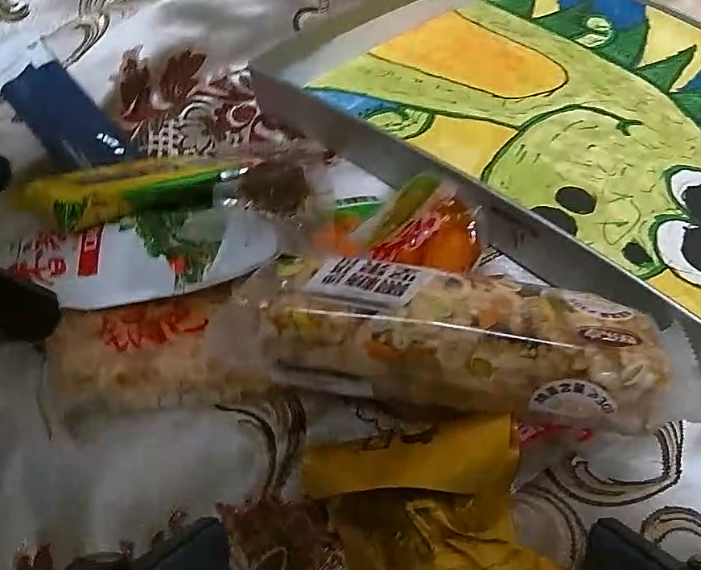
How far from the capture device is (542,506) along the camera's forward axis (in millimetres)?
158

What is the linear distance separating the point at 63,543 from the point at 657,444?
8.26 inches

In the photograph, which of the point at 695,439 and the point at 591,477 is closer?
the point at 591,477

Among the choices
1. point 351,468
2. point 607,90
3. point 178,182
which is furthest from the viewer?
point 607,90

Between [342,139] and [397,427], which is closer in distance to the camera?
[397,427]

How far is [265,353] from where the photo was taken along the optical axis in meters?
0.18

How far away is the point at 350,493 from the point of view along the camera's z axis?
6.70 inches

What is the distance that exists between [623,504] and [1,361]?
0.750 feet

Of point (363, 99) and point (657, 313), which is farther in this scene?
point (363, 99)

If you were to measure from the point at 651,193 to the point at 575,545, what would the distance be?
0.654ft

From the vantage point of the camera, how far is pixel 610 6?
1.240 feet

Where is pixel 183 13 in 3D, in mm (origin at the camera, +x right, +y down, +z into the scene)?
(-107, -174, 344)

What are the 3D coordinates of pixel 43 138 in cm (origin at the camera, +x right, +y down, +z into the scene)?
(-16.6, -8.4, 28.9)

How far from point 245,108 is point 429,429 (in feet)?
0.82

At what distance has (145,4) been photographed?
33.3cm

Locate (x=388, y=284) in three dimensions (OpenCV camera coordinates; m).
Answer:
(0.011, 0.000, 0.178)

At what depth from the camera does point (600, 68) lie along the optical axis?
0.36m

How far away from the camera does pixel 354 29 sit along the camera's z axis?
369 mm

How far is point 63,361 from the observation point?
0.605ft

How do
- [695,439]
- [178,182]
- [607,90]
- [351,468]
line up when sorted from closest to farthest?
[351,468]
[695,439]
[178,182]
[607,90]

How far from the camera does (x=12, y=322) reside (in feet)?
0.54

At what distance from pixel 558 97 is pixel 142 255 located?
0.834 feet

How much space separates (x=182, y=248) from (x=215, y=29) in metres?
0.21
